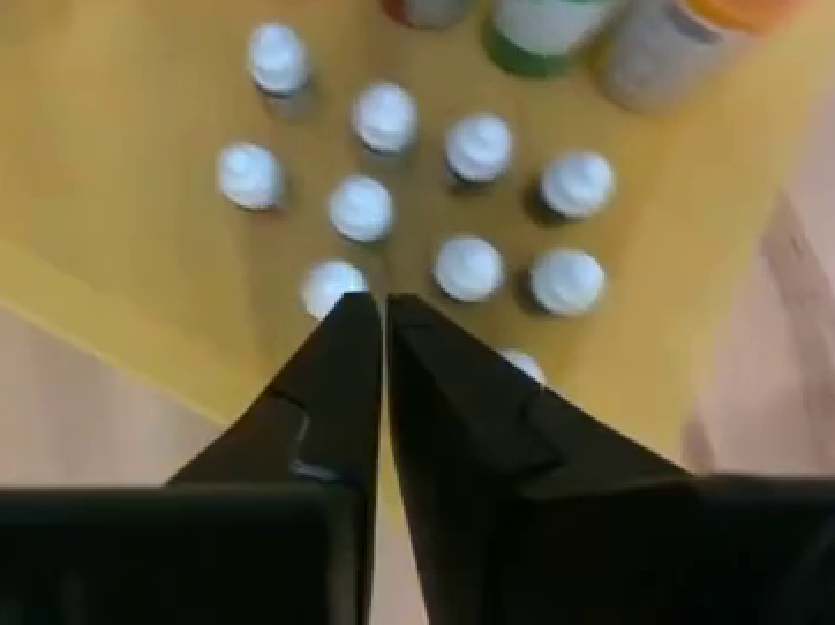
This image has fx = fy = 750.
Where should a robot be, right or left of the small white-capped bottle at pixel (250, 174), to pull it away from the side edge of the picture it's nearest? right
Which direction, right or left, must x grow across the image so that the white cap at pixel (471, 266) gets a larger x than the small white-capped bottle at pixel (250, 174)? right
